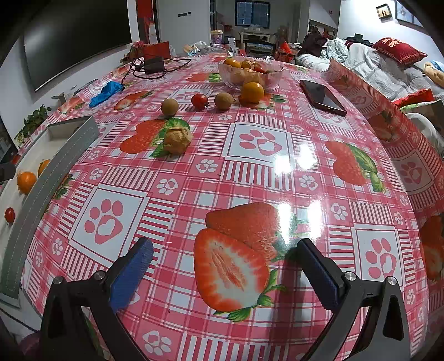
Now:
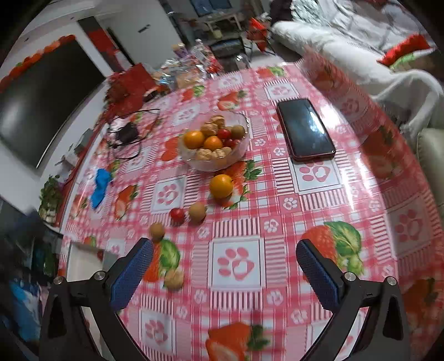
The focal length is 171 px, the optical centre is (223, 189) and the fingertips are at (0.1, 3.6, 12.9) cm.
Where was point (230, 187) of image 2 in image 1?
[261, 93]
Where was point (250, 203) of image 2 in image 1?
[276, 112]
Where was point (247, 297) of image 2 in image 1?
[275, 173]
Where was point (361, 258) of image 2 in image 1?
[379, 177]
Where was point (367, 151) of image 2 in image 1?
[370, 124]
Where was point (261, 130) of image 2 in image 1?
[286, 86]
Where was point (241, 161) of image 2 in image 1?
[268, 93]
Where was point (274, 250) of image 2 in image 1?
[301, 142]
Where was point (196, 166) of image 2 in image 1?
[228, 80]
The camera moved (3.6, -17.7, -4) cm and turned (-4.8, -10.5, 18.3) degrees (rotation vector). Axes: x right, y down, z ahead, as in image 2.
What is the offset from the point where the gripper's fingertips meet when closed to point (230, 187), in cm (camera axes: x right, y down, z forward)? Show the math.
Match in image 1: (261, 93)
Lens distortion: too large to triangulate
Depth ≈ 24.1 cm
Right of the camera = (x - centre x) · depth / focal length = (230 - 223) · 24.1 / 171 = 1.0 cm
Down from the camera = (y - centre y) · depth / focal length = (187 - 189) · 24.1 / 171 = -0.3 cm
Offset = (right, down, depth) - fingertips = (1.0, -0.3, 24.1) - (0.1, 3.6, 12.9) = (0.9, -3.9, 11.2) cm
Between the fingers? no
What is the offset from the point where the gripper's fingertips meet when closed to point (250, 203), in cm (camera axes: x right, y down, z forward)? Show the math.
Match in image 1: (276, 112)
Lens distortion: too large to triangulate
Depth ≈ 24.1 cm
Right of the camera = (x - centre x) · depth / focal length = (250 - 223) · 24.1 / 171 = 3.8 cm
Down from the camera = (y - centre y) · depth / focal length = (203 - 189) · 24.1 / 171 = 2.0 cm
Offset = (right, down, depth) - fingertips = (3.8, 2.0, 24.1) - (0.1, 3.6, 12.9) = (3.7, -1.6, 11.2) cm
Between the fingers? no
